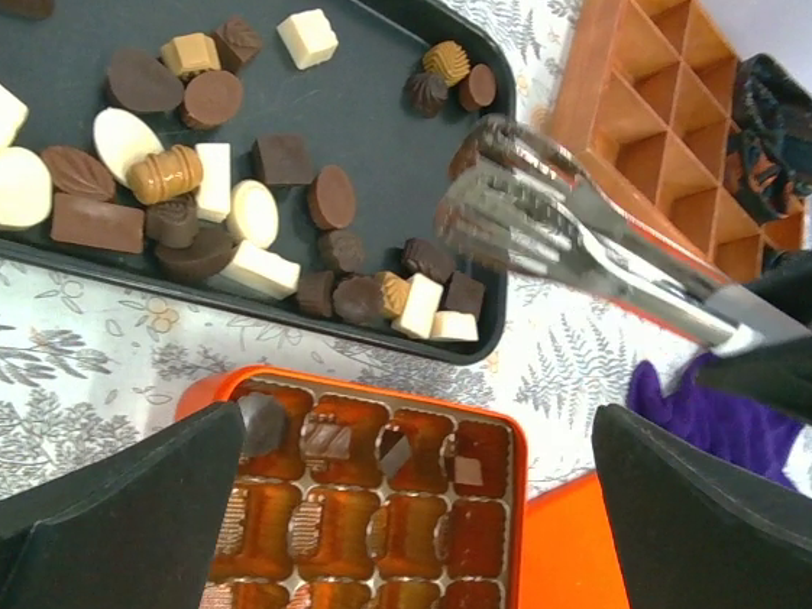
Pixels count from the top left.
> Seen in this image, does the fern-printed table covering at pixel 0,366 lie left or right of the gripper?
left
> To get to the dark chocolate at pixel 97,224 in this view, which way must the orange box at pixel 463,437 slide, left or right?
left
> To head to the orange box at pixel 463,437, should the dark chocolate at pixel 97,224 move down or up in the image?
down
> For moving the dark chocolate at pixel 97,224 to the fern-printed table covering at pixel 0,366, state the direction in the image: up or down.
down
